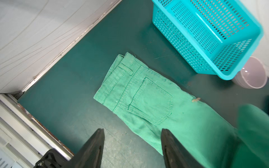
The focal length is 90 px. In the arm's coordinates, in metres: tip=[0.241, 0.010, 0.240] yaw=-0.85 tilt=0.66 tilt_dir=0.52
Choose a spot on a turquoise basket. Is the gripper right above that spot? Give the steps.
Turquoise basket: at (181, 47)
Going straight down, the gripper lands at: (123, 111)
Gap right in the image ≈ 0.200 m
Gap up in the image ≈ 0.205 m
Image right, in the arm's axes = (cos(yaw), sin(yaw)) = (cos(-0.85), sin(-0.85)) = (0.660, -0.751)
Image up, in the arm's axes = (-sin(yaw), cos(yaw)) = (0.751, 0.660)
Move = gap right * image right + gap up * image up = 0.200 * (0.660, -0.751) + 0.205 * (0.751, 0.660) = (0.286, -0.015) m
Target = tip + move = (0.241, 0.010) + (0.286, -0.015) = (0.527, -0.005) m
Distance to move = sqrt(0.286^2 + (-0.015)^2) = 0.286 m
Lined up (within 0.02 m)? 0.286 >= 0.02, so no
